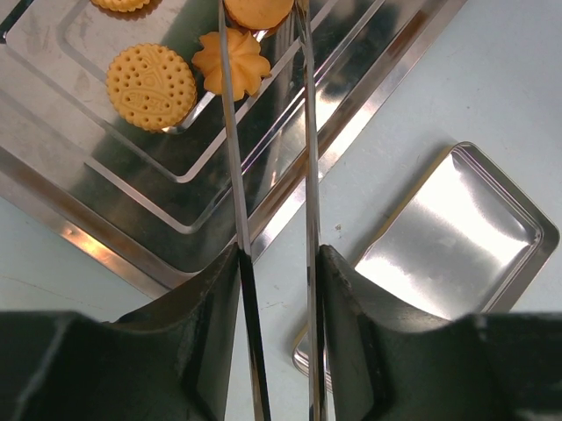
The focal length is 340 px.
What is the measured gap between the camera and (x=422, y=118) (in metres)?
0.236

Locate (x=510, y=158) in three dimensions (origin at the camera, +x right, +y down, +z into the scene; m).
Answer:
(0.167, -0.040, 0.250)

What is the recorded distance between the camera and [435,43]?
23.1 centimetres

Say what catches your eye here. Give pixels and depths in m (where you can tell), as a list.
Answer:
- orange cookie [257,10]
- small empty steel tray [457,237]: 0.250 m

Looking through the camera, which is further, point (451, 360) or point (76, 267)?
point (76, 267)

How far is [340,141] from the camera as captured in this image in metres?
0.221

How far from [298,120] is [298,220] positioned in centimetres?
6.5

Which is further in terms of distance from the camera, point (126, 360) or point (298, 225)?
point (298, 225)

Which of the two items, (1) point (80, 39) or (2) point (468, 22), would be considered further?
(2) point (468, 22)

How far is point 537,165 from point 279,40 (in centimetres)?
21.0

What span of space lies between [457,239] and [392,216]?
5.6 centimetres

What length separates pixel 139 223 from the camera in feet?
0.700

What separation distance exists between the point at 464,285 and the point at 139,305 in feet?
0.763

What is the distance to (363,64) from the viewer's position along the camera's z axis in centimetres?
22.4

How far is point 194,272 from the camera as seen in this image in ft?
0.730

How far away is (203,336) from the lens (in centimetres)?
7.8

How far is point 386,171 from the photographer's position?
236mm

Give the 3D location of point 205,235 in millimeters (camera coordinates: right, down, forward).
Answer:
(-51, 14, 221)
